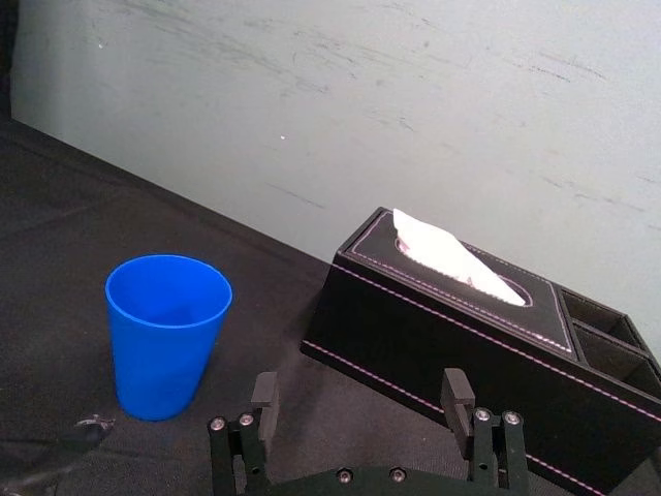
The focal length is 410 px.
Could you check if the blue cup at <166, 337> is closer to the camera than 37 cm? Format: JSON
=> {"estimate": true}
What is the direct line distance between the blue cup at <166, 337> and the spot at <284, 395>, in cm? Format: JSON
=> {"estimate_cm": 11.6}
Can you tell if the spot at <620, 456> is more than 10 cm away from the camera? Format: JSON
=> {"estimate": true}
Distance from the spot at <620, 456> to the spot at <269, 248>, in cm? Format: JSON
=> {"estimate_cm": 34.4}
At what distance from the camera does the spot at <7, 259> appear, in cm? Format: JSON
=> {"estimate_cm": 30.9}
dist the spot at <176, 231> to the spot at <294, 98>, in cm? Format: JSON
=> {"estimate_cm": 35.0}
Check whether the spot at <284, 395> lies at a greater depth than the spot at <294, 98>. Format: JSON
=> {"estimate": false}
